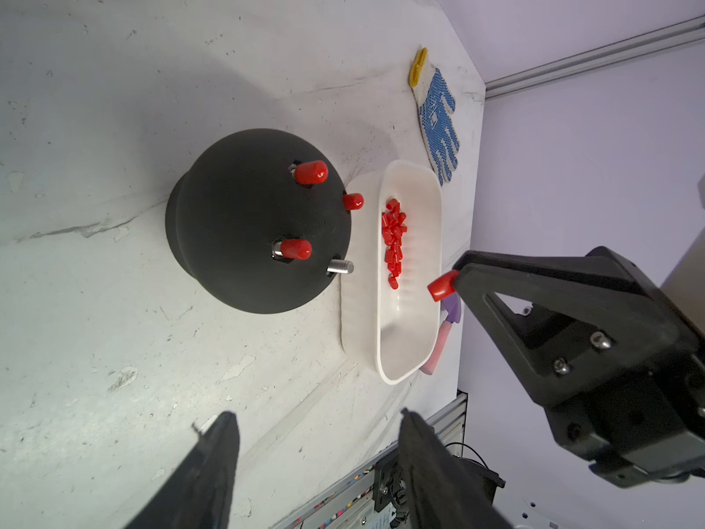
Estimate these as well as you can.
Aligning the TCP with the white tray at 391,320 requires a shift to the right.
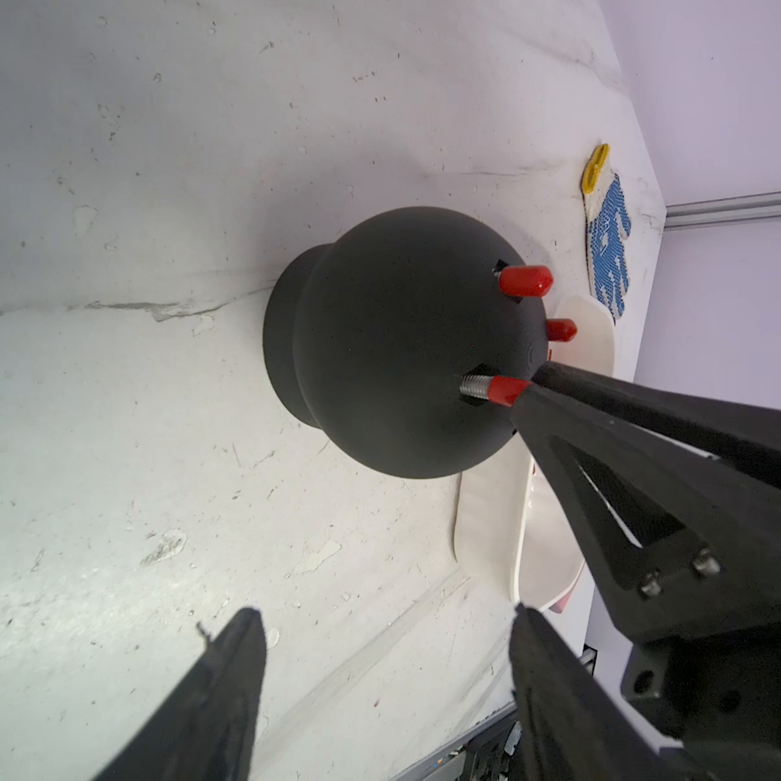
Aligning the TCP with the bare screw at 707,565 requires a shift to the right.
